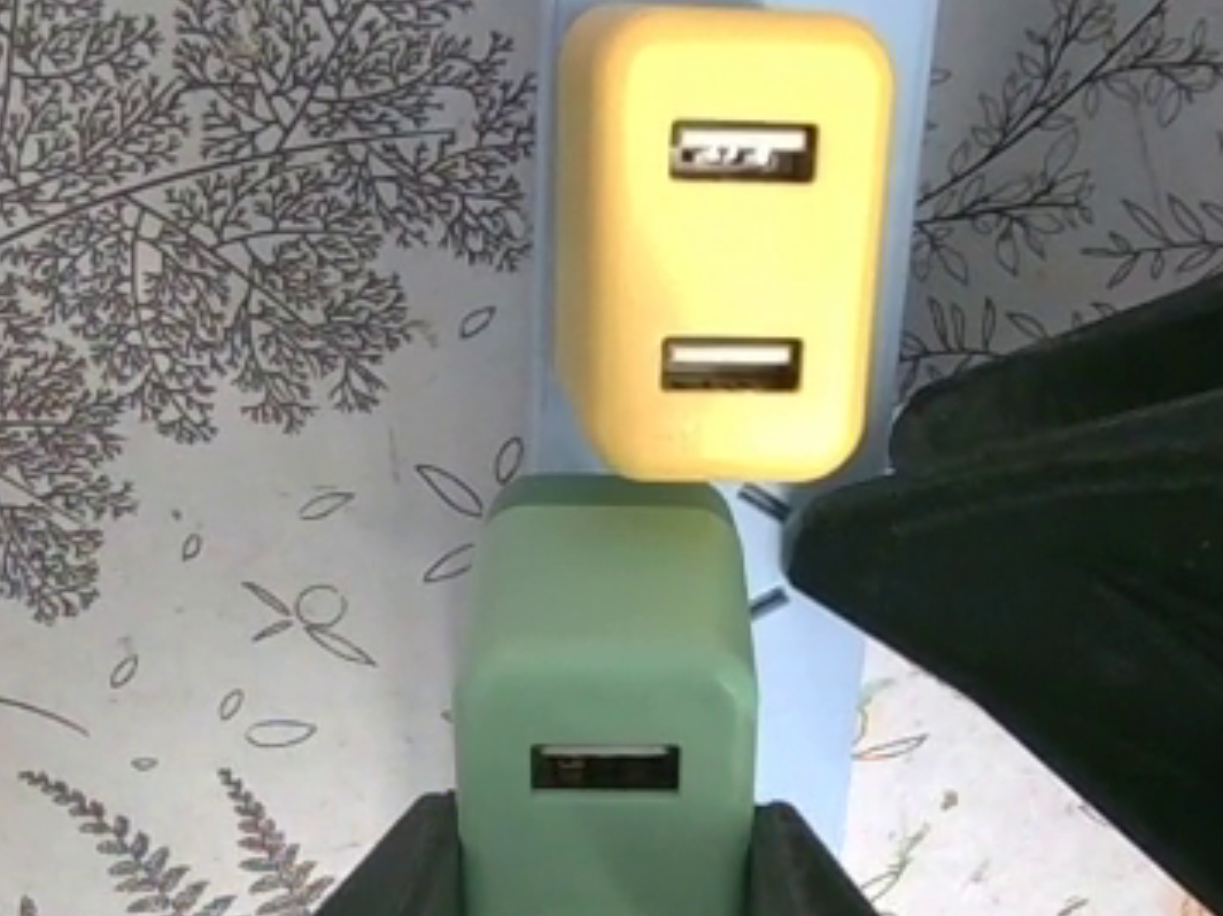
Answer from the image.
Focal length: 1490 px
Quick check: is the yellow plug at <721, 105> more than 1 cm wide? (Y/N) Y
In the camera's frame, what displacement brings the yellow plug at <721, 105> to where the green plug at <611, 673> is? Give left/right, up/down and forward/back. left by 0.9 cm, down by 4.7 cm, back by 0.1 cm
